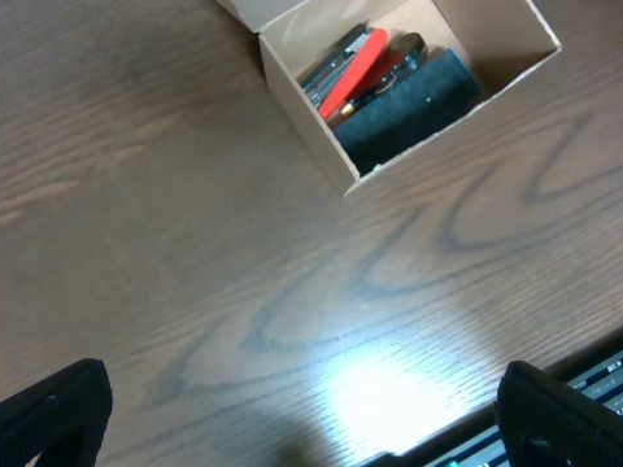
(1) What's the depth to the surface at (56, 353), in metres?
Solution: 0.39 metres
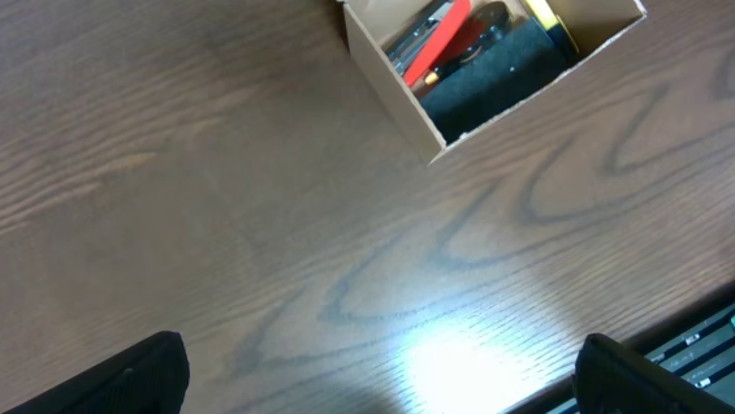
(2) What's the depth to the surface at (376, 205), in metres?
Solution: 0.41 metres
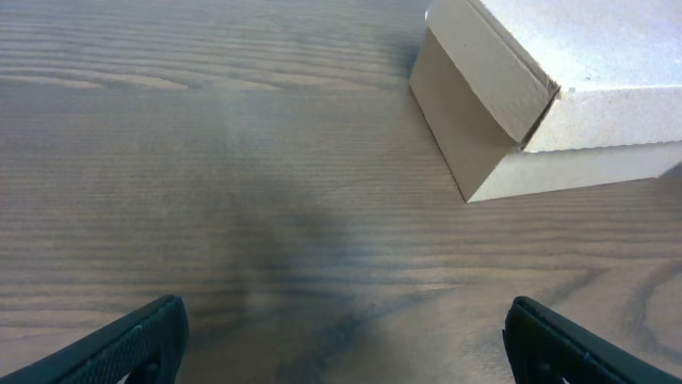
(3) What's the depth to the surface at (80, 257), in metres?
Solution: 0.19 metres
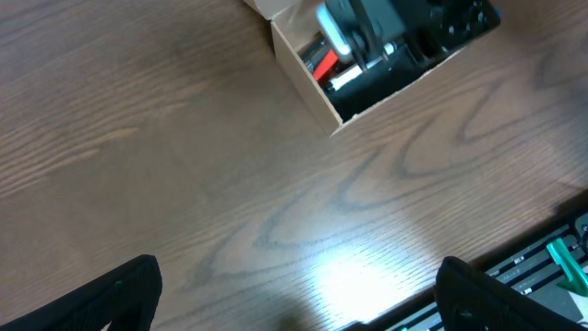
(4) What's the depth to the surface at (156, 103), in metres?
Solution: 0.41 metres
